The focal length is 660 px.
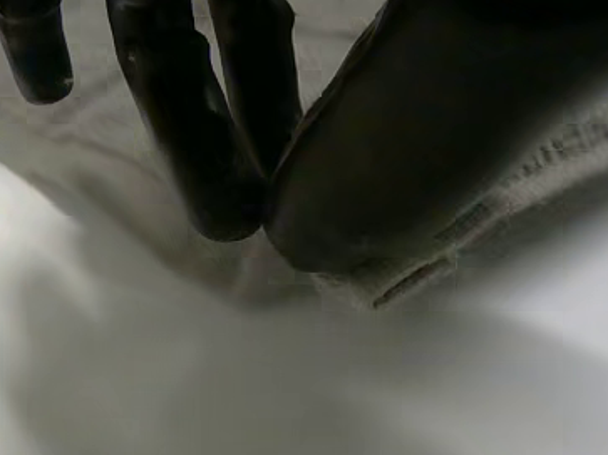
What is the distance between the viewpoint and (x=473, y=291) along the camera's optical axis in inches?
4.93

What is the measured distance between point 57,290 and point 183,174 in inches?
2.51

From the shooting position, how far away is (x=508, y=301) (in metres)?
0.121

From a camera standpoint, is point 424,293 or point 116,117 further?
point 116,117

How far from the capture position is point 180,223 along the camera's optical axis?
0.175 m

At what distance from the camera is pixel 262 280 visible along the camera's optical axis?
147 millimetres

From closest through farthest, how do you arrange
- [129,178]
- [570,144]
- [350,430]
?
[350,430]
[570,144]
[129,178]

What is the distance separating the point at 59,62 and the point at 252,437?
0.111 metres

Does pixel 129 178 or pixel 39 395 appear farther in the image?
pixel 129 178

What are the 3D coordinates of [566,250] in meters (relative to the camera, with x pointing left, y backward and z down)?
(-0.048, -0.126, 0.004)

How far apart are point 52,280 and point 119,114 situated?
77 millimetres

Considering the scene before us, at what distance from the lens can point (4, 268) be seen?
195mm

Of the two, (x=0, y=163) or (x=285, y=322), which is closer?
(x=285, y=322)

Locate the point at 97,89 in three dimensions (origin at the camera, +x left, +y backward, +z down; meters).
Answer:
(0.081, -0.256, -0.054)

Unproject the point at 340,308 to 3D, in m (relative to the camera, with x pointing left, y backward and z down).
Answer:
(-0.007, -0.133, 0.017)

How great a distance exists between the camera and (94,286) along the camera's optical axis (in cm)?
16.9

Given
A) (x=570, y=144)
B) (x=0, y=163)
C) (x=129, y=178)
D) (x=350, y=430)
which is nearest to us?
(x=350, y=430)

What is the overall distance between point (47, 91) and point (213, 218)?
0.072 meters

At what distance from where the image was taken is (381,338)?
0.407 ft

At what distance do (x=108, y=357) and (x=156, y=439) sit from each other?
0.101 ft

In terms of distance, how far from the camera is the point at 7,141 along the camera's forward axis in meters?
0.268

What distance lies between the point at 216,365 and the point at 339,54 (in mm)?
125

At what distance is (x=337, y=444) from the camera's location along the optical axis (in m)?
0.110
